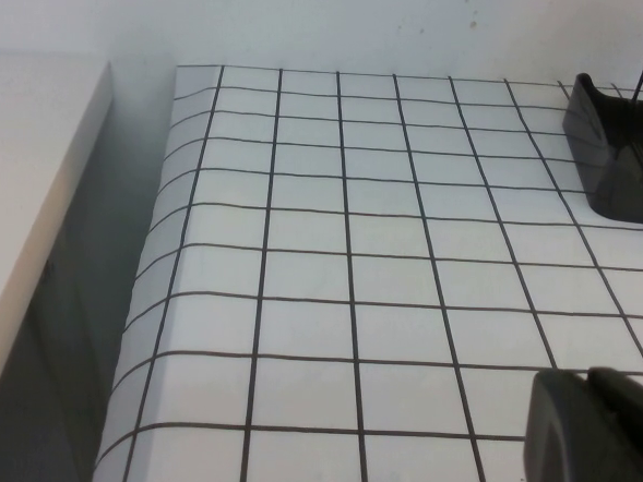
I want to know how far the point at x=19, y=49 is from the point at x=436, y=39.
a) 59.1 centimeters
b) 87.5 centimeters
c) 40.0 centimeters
c) 40.0 centimeters

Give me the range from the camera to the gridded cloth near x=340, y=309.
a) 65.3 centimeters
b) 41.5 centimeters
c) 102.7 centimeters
b) 41.5 centimeters

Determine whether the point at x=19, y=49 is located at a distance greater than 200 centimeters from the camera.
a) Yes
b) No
b) No

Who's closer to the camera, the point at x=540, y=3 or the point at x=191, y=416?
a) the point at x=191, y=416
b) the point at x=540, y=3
a) the point at x=191, y=416

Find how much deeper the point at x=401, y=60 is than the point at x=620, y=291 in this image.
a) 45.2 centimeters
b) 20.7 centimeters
b) 20.7 centimeters

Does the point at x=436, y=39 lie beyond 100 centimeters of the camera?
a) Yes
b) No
b) No

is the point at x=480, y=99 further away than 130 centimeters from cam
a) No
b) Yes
a) No

